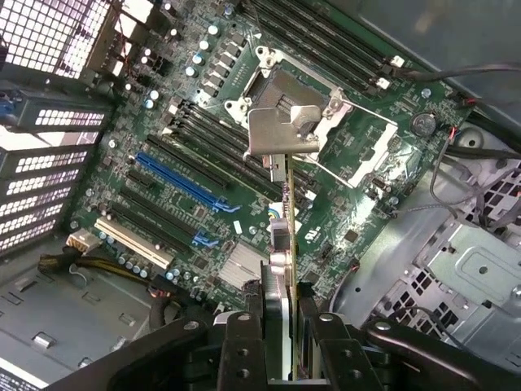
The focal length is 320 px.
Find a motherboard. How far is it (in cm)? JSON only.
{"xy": [180, 199], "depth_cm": 32.7}
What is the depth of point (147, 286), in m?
0.348
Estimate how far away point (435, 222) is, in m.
0.325
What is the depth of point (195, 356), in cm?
9.6
